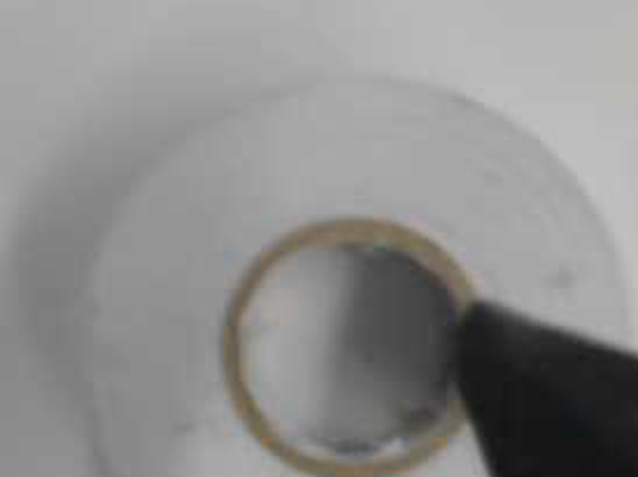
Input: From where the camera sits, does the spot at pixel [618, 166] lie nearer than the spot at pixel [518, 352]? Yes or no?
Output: No.
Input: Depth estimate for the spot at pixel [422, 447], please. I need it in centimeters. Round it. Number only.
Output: 21
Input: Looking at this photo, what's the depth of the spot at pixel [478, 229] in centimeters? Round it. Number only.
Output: 21
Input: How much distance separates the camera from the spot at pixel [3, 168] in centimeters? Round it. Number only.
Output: 22
